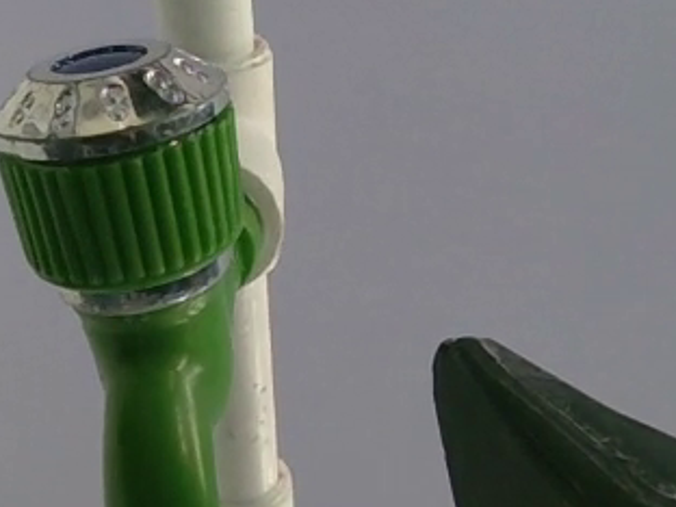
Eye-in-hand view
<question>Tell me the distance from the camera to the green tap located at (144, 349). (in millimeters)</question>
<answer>143mm.</answer>
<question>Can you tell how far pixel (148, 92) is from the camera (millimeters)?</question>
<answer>127mm.</answer>
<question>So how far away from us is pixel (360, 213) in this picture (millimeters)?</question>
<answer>678mm.</answer>
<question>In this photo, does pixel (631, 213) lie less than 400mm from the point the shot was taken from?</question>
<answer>Nope.</answer>
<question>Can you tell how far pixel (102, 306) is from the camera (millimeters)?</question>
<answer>140mm.</answer>
